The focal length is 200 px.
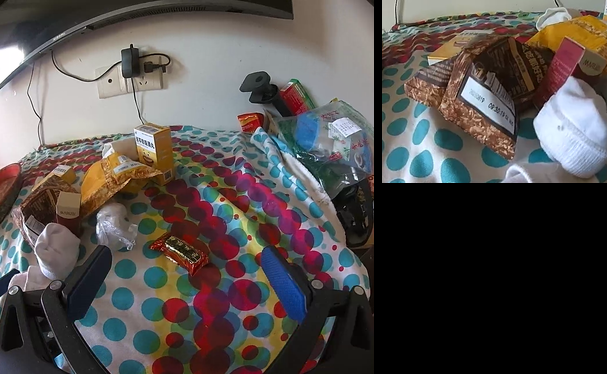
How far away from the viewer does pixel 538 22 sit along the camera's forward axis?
29.1 centimetres

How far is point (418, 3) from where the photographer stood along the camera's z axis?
0.465 meters

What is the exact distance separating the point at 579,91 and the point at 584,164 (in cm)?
4.1

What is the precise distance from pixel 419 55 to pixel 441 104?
0.589 ft

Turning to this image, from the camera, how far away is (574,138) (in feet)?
0.316

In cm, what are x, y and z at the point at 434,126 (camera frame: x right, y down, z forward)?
(-5.1, 2.7, 16.3)

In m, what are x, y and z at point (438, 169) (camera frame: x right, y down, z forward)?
(-0.041, 0.052, 0.131)

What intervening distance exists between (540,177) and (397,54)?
1.131 feet

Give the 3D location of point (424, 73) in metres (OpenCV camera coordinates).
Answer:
(-0.057, -0.016, 0.158)

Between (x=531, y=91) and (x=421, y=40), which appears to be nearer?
(x=531, y=91)

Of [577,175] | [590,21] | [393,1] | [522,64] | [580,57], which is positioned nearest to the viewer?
[577,175]

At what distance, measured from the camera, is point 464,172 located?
0.429 ft

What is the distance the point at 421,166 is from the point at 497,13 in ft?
1.310

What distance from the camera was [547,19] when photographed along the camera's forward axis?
0.913 feet

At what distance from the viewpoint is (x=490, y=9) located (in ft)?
1.495

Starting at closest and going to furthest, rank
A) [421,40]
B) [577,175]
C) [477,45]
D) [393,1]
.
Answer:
[577,175] < [477,45] < [421,40] < [393,1]

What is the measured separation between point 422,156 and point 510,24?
11.99 inches

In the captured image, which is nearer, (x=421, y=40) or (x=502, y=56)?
(x=502, y=56)

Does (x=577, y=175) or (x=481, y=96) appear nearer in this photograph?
(x=577, y=175)

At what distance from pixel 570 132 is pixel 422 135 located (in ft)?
0.393

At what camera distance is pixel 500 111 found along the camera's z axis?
0.135 m

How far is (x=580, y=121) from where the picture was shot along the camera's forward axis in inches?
3.81

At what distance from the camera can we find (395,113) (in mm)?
208
